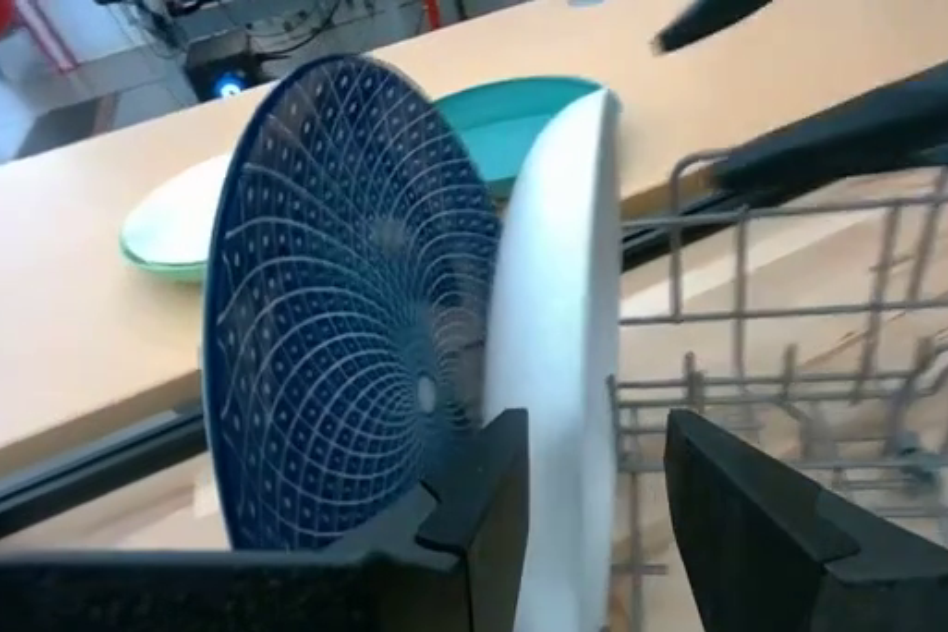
Operator: What lateral and vertical jog brings the TCP onto the line toward the patterned blue round plate seen at [350, 156] (meters)? Round it. Return JSON. Positive means right and up.
Robot: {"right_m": -0.06, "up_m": 0.05}
Operator: How far ahead, along the approach direction, is the patterned blue round plate seen at [350, 156] from the gripper fingers (meters)? Round it. Return JSON.
Robot: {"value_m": 0.07}
